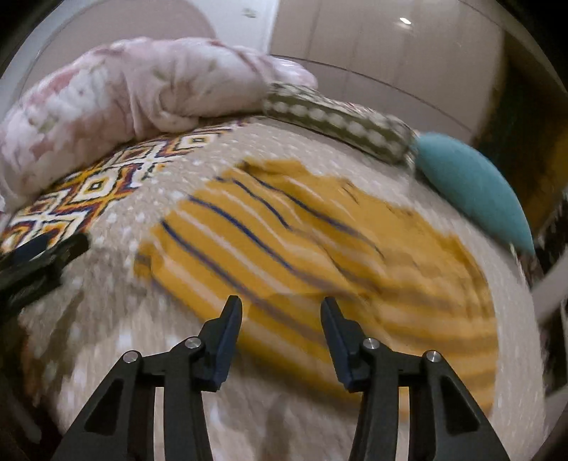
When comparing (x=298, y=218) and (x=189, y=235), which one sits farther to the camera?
(x=298, y=218)

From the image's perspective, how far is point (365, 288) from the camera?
0.571ft

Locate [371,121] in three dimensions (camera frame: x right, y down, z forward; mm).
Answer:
(212, -287, 420)

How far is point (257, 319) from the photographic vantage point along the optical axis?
0.16 m

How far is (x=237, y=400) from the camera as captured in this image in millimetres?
129

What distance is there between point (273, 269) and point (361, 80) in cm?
210.2

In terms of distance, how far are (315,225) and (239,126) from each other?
0.42 m

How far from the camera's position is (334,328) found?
86 millimetres

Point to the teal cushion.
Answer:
[472,192]

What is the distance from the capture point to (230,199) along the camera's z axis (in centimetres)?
20.8

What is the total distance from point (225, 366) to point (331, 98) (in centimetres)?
223.1

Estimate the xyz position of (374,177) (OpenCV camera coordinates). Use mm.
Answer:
(194, -139, 407)

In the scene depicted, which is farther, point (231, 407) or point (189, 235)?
point (189, 235)

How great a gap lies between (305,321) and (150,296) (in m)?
0.14

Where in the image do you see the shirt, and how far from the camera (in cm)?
(302,255), 19.1 cm

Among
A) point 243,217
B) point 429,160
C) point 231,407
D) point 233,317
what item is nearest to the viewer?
point 233,317

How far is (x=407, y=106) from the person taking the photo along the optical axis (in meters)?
1.40

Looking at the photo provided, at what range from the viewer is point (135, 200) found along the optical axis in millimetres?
249

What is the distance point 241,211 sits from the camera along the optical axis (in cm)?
20.0
